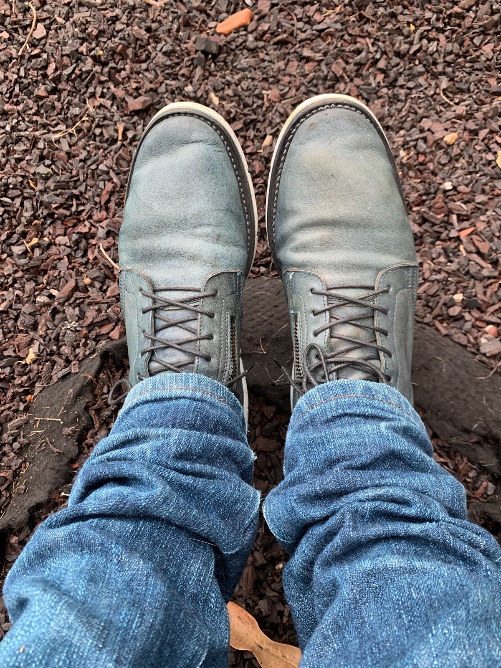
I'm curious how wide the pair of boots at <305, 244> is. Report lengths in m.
0.233m
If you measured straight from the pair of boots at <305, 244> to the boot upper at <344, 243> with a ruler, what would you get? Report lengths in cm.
3.0cm
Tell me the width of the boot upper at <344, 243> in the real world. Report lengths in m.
0.107m
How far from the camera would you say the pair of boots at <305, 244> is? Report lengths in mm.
466mm
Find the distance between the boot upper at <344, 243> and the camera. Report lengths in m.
0.464m
